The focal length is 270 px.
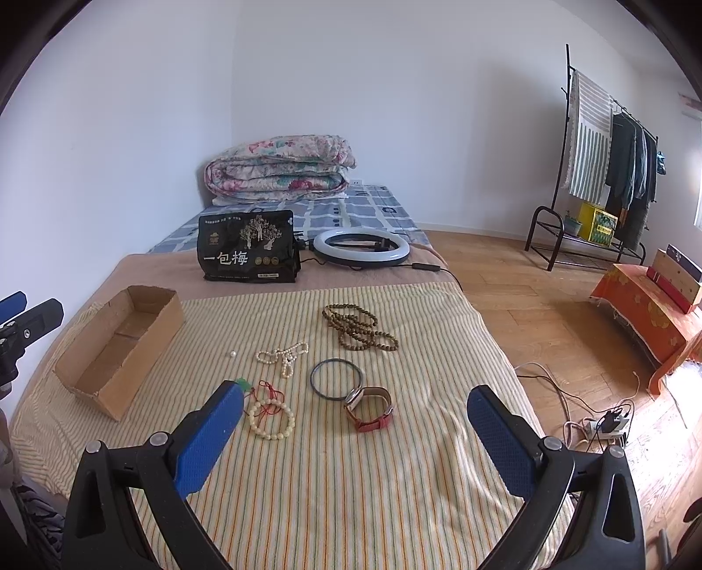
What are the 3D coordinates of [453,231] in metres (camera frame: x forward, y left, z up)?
(1.858, -0.743, 0.542)

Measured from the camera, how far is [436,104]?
52.35 inches

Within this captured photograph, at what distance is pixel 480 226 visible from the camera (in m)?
1.83

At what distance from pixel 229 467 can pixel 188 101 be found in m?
1.41

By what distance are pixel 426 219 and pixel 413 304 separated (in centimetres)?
149.4

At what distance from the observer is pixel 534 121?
51.53 inches

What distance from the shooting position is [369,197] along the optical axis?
1325mm

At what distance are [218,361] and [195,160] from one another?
3.851 ft

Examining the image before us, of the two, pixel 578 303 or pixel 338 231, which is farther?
pixel 578 303

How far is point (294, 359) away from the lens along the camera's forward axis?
1.262ft

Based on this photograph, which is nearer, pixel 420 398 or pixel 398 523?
pixel 398 523

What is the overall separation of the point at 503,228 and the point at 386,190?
3.412ft

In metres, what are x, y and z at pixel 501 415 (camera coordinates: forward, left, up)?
(0.078, -0.051, -0.038)

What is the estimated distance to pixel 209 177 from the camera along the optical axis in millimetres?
1074

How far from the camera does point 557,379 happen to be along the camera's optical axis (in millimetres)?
735

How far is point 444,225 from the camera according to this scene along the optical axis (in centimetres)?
183.2

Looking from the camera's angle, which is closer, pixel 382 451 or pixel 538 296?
pixel 382 451

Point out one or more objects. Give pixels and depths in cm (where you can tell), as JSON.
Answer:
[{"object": "cream bead bracelet", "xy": [271, 420]}, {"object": "brown beads", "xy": [360, 328], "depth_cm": 44.0}, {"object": "black pouch", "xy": [248, 251], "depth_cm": 54.5}, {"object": "dark bangle", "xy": [337, 377]}, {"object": "striped cloth", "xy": [334, 482], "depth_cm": 24.1}, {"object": "watch", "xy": [369, 406], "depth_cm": 32.8}]
